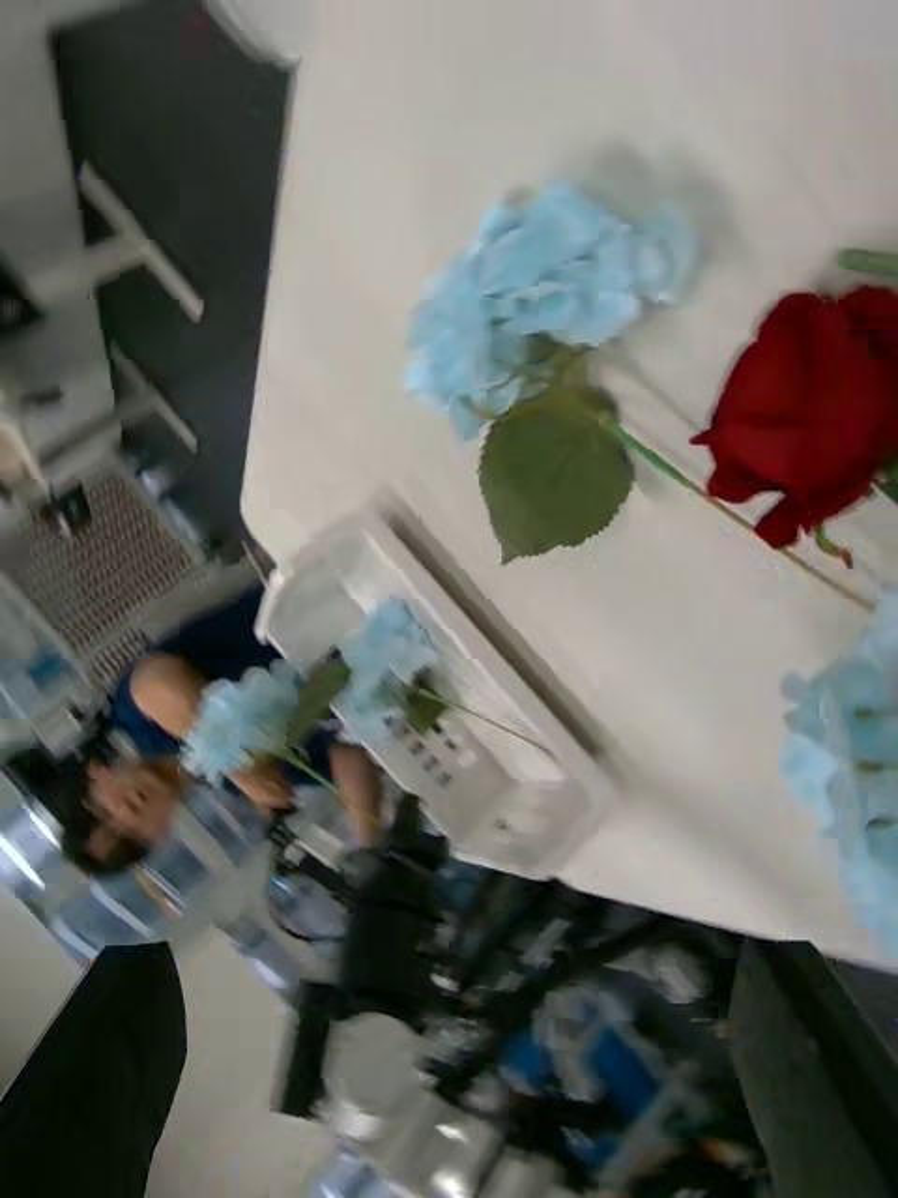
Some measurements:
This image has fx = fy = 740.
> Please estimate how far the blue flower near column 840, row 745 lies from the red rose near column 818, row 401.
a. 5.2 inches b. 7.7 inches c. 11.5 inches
a. 5.2 inches
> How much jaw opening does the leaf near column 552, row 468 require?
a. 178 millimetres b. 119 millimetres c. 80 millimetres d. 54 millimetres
c. 80 millimetres
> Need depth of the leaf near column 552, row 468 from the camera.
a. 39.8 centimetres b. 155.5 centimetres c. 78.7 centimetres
a. 39.8 centimetres
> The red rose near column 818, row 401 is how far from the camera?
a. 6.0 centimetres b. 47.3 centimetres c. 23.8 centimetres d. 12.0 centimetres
c. 23.8 centimetres
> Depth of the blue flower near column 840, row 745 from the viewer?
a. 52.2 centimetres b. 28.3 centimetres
b. 28.3 centimetres
